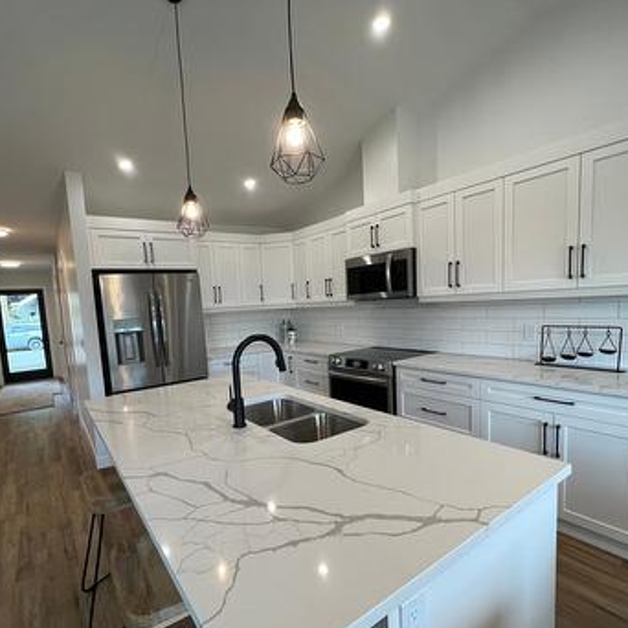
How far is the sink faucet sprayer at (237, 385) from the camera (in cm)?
164.8
